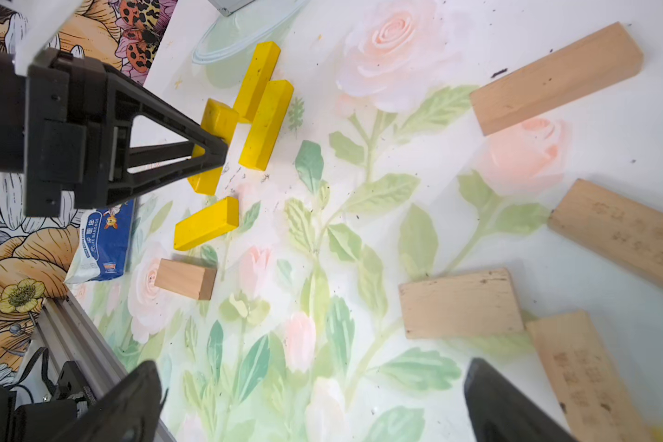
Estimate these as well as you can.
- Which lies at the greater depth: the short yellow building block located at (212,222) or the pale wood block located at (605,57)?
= short yellow building block
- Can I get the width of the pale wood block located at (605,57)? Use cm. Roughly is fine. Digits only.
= 3
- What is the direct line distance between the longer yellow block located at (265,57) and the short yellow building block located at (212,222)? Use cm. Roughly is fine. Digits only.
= 18
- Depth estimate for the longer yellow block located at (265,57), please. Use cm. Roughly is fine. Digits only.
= 35
